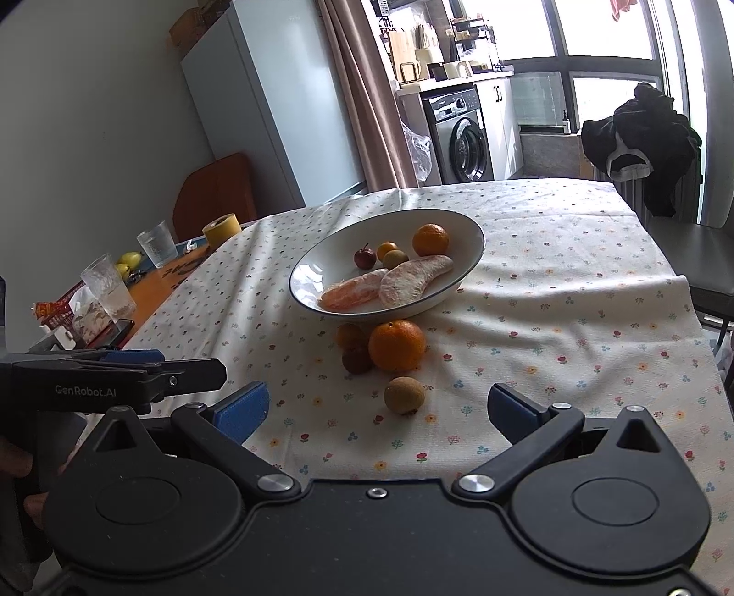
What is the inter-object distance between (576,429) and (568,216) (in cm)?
38.6

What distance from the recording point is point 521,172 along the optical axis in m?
2.513

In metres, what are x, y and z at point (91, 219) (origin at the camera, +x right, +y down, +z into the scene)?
(-1.125, -0.328, 0.973)

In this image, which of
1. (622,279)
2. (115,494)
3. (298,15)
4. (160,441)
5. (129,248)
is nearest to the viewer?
(115,494)

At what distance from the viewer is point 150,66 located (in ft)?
3.130

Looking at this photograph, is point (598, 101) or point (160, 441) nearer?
point (160, 441)

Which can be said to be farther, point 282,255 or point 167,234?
point 167,234

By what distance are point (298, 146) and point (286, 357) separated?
3.227 ft

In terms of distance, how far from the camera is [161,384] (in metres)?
0.143

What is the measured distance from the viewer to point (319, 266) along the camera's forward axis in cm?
39.3

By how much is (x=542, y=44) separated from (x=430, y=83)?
140.4cm

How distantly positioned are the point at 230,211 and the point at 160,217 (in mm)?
379

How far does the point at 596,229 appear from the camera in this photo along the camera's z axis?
1.115 feet

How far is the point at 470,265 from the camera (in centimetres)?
29.3

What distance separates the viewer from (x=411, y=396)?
0.724 ft

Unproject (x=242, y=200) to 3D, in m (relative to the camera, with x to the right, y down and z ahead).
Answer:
(-0.487, -0.372, 1.143)

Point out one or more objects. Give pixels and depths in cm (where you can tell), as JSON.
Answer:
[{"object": "bowl", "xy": [473, 248]}, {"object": "brown fruit", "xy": [404, 395], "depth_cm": 22.1}]

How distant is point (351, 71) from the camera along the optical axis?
1104 mm
